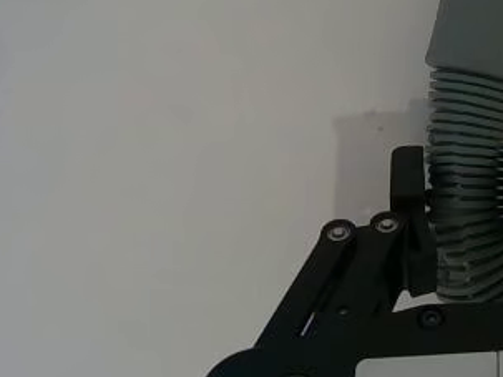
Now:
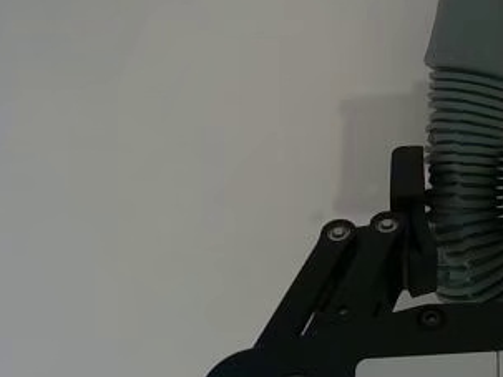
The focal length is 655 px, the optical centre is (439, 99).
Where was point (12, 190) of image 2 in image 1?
[58, 118]
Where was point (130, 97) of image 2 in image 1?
[171, 22]
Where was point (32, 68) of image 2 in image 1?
out of view
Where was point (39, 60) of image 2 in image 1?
out of view
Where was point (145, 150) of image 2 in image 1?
[188, 73]
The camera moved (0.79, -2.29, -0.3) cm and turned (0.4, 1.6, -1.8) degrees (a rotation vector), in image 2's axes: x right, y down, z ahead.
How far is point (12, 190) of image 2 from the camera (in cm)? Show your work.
In image 1: (58, 118)
Lens distortion: too large to triangulate
Depth ≈ 18.6 cm
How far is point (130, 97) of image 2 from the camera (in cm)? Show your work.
In image 1: (171, 22)
Lens distortion: small
With the camera's turn undone = (171, 22) rotated by (-0.4, -1.6, 1.8) degrees = (152, 17)
Disparity in y = 17 - 97 = -80 px
Pixels from centre = 17 - 99 = -82 px
Depth = (focal length * move down - pixels from centre * move ahead) / disparity = (655 * (-2.29) - (-82) * (-0.3)) / (-80) = (-1499.95 - 24.6) / (-80) = -1524.55 / (-80) = 19.1 cm
